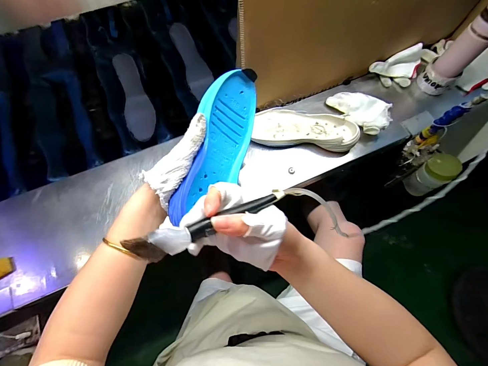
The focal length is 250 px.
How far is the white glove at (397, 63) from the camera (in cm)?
69.9
